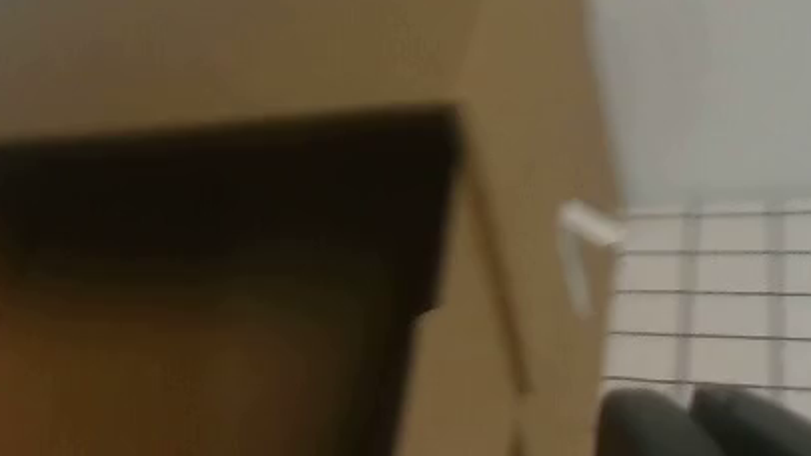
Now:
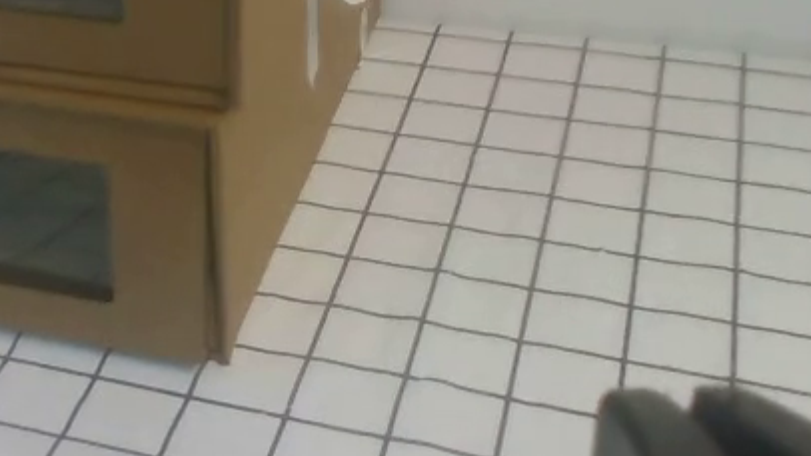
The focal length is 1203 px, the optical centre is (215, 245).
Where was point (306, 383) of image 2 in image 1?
out of view
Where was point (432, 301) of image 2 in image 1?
out of view
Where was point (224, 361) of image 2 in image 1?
out of view
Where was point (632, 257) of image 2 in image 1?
out of view
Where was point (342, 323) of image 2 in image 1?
out of view
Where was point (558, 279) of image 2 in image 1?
out of view
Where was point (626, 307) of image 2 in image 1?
out of view
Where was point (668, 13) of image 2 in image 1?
out of view
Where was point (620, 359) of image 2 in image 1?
out of view
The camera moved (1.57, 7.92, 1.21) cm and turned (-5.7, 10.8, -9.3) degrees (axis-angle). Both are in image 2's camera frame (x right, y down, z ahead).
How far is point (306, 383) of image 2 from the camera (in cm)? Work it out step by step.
In image 1: out of view, so can't triangulate
Depth ≈ 56.4 cm
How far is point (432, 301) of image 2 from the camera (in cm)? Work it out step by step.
In image 1: out of view, so can't triangulate
Depth ≈ 60.2 cm
